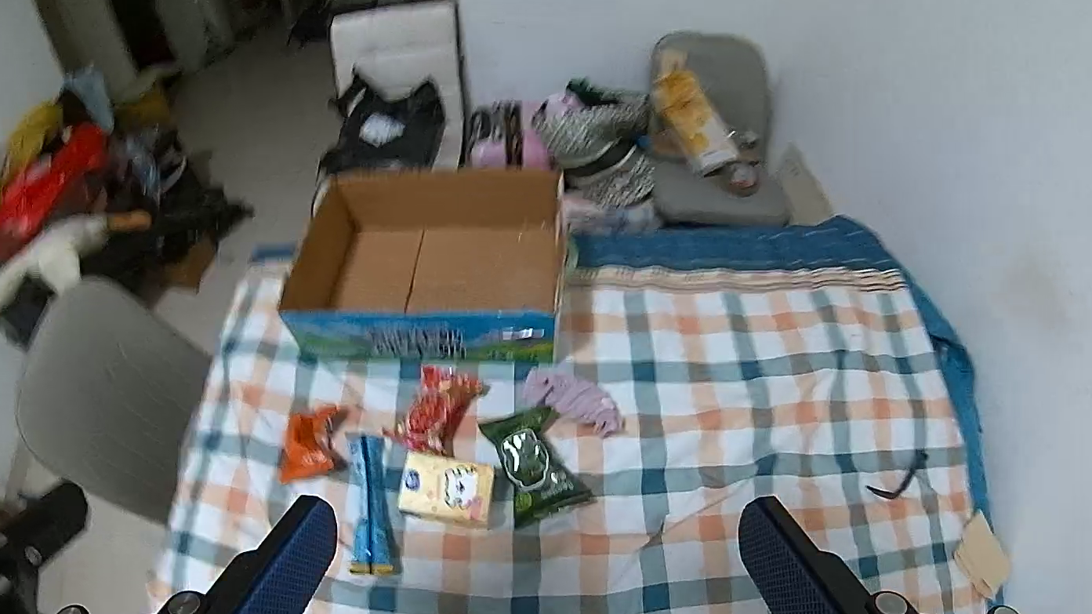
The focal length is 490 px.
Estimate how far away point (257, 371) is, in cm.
57.1
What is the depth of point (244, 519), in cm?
47.0
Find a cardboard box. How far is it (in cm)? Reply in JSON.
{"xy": [412, 265], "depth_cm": 66.7}
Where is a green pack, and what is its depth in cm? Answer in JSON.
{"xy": [542, 485], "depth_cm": 48.1}
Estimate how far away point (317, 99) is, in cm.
232.3
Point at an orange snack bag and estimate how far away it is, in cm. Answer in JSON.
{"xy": [312, 456], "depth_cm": 48.8}
